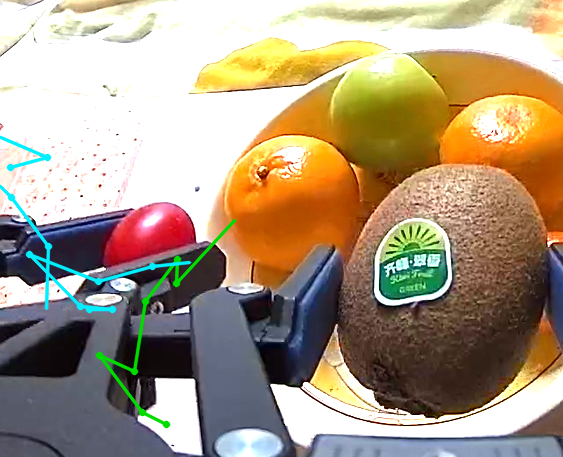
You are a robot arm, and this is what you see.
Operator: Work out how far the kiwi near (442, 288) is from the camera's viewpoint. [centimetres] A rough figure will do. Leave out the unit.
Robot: 12
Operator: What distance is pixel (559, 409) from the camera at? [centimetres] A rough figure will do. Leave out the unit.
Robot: 22
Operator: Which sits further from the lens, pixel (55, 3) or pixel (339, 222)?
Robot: pixel (55, 3)
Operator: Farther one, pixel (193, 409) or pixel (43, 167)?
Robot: pixel (43, 167)
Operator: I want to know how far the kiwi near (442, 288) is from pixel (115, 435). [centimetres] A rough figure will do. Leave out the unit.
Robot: 7
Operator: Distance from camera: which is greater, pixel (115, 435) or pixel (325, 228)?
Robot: pixel (325, 228)
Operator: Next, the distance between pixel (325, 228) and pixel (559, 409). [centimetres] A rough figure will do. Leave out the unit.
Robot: 12
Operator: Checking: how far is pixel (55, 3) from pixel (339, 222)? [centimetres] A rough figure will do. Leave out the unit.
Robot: 84
